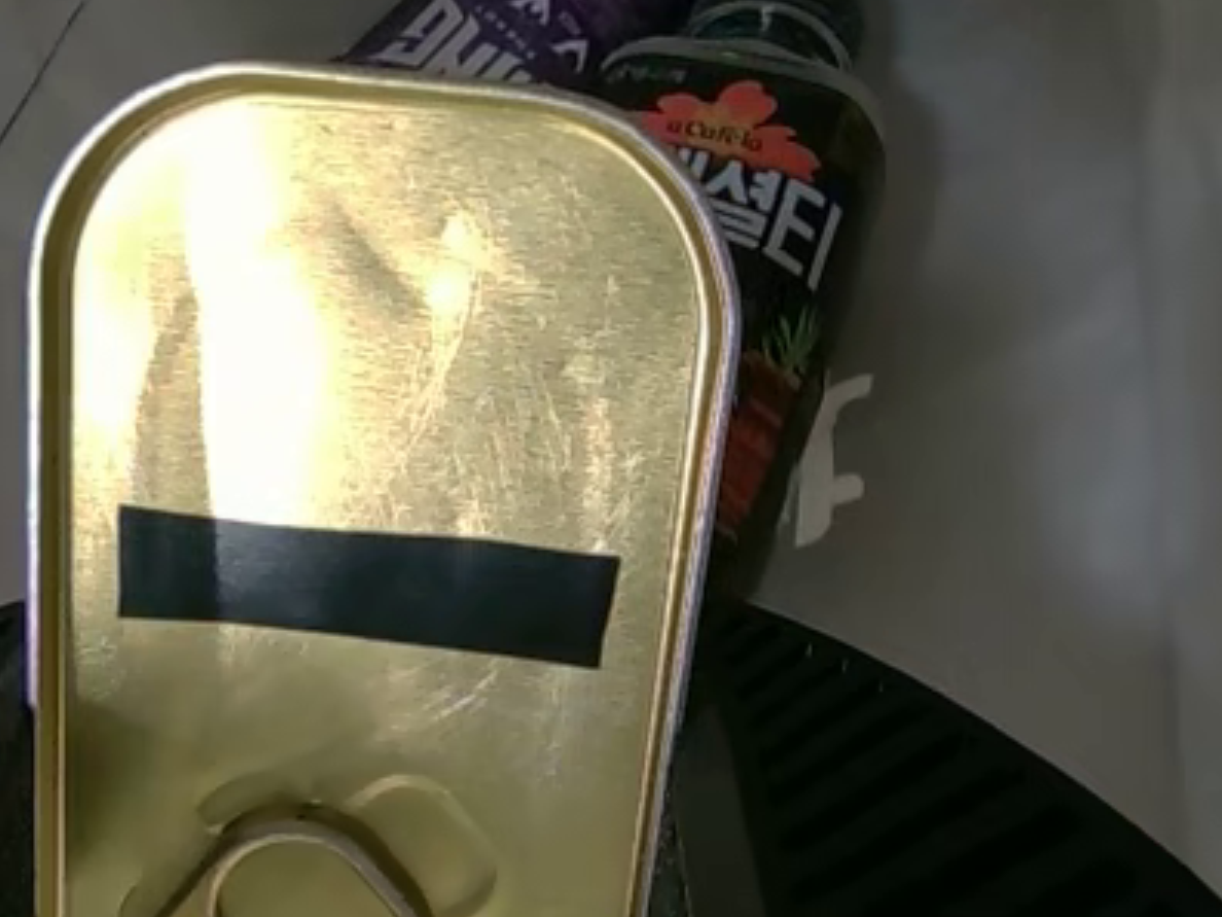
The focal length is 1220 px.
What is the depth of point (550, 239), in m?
0.093
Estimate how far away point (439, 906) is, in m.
0.103
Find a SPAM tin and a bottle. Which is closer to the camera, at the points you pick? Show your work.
SPAM tin: pixel (378, 390), depth ≈ 9.6 cm
Bottle: pixel (773, 189), depth ≈ 22.5 cm
Comparison: 9.6 < 22.5
Answer: SPAM tin
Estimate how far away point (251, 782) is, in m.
0.102
